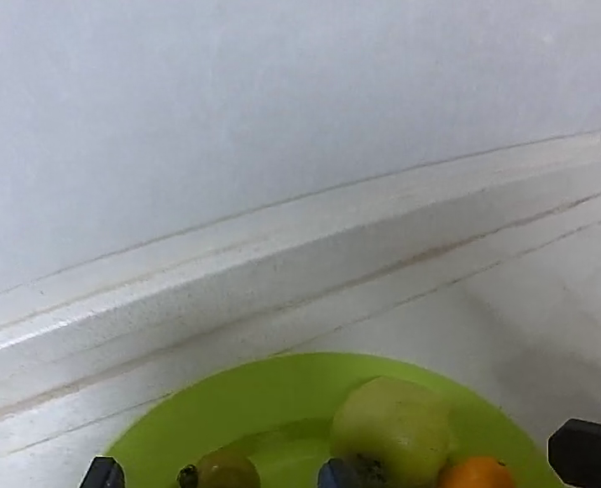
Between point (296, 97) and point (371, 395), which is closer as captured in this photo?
point (371, 395)

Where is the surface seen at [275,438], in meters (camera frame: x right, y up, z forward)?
(-0.010, -0.088, 0.222)

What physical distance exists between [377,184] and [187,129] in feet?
0.422

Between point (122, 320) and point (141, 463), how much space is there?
0.079 metres

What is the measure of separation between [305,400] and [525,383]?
0.131 m

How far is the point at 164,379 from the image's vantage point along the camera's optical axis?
0.261 meters

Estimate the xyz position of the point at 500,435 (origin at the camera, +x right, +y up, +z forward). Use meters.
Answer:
(0.096, -0.084, 0.215)

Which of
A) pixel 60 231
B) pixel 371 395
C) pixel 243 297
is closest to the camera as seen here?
pixel 371 395

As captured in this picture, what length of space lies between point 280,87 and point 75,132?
10.0 cm

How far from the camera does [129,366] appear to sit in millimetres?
264

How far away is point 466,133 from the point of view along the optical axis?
0.333 metres

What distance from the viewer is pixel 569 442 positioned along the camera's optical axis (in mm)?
116

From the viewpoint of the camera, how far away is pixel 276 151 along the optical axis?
26.5cm

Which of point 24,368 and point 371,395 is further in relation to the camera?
point 24,368

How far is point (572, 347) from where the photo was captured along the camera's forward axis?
0.290m

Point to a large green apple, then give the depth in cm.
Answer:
[391,433], 18.4 cm

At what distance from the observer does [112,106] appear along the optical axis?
0.206 m

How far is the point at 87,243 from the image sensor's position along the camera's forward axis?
0.766 feet

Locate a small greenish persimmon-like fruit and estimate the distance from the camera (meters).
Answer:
[227,480], 0.184 meters
